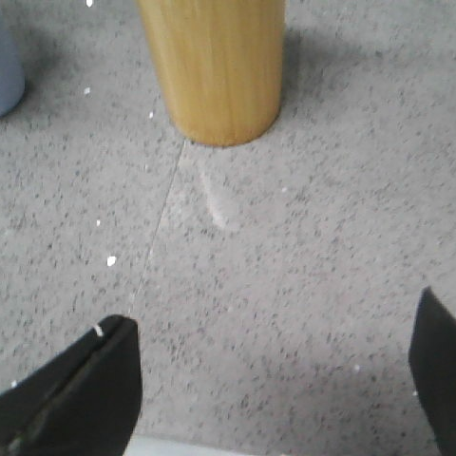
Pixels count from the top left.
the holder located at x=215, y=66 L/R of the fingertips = left
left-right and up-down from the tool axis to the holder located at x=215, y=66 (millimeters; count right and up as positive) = (-30, 58)
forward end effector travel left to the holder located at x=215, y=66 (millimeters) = 166
